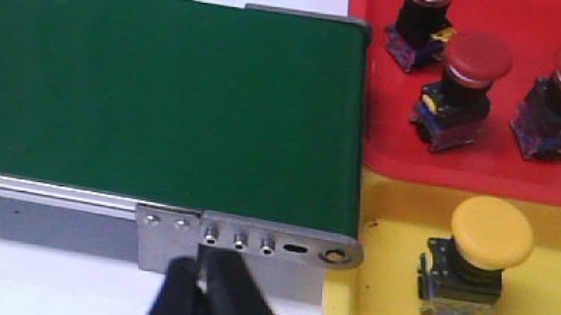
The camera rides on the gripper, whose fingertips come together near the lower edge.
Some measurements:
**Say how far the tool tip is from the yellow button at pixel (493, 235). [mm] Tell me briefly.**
Something like 255 millimeters.

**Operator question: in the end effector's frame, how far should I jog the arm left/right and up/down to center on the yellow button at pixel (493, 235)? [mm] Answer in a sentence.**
Move 135 millimeters right and 96 millimeters down.

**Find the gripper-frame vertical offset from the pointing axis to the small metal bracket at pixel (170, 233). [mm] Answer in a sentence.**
It's 110 millimeters down in the gripper's frame.

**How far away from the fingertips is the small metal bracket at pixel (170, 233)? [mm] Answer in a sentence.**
The gap is 244 millimeters.

